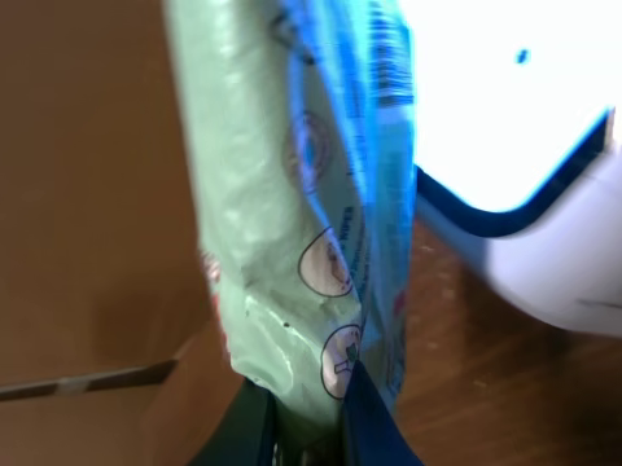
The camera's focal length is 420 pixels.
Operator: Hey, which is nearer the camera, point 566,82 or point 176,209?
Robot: Point 566,82 is the nearer one.
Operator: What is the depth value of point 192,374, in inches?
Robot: I'd say 20.2 inches.
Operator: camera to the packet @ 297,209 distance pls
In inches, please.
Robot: 3.1 inches or so.
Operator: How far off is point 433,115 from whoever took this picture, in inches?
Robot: The depth is 4.3 inches.
